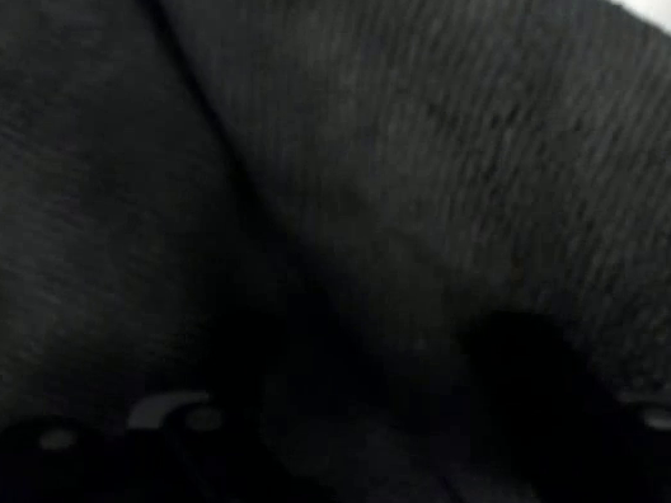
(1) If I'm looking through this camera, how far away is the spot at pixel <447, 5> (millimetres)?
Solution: 147
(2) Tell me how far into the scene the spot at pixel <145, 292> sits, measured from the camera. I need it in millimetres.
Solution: 155
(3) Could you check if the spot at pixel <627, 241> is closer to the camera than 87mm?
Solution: No
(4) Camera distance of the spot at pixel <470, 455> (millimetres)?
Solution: 154
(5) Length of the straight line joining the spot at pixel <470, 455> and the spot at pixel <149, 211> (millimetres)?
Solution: 67
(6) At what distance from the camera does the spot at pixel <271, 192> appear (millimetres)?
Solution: 153
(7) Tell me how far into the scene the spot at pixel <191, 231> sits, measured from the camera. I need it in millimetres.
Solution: 159
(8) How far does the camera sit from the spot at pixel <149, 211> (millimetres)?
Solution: 157
